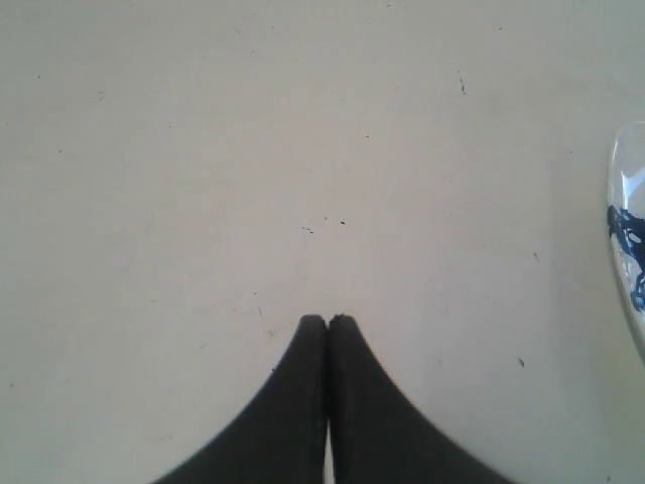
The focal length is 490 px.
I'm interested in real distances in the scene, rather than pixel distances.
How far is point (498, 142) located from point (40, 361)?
340mm

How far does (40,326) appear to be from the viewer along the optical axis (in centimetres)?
27.7

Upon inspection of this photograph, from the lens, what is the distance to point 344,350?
3.81 inches

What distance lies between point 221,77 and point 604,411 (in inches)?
15.74

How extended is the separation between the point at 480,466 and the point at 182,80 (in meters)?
0.46

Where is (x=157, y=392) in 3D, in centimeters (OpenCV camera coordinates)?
(-8.1, 8.6, 24.8)

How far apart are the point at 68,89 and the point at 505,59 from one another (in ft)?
1.36

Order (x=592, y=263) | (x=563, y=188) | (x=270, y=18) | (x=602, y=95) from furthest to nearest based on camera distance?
(x=270, y=18)
(x=602, y=95)
(x=563, y=188)
(x=592, y=263)

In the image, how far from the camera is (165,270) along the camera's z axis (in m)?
0.30

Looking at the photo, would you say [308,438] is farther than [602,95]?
No

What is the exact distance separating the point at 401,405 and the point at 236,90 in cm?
41.3

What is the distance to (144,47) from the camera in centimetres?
51.8

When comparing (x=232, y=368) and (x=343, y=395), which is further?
(x=232, y=368)

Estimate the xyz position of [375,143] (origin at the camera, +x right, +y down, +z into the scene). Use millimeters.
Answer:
(43, -60, 392)

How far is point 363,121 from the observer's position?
1.361 ft

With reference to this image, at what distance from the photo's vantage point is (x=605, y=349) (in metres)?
0.26

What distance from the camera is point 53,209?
34.4 centimetres

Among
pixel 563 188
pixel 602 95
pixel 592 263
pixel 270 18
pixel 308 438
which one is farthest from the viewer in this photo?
pixel 270 18

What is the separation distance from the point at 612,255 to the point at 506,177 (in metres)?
0.09

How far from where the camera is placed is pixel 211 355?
0.26 m

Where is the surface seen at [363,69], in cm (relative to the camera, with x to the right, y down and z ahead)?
(4.1, -14.6, 48.2)

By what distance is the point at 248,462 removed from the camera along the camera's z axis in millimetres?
63

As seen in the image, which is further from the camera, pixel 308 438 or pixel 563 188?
pixel 563 188
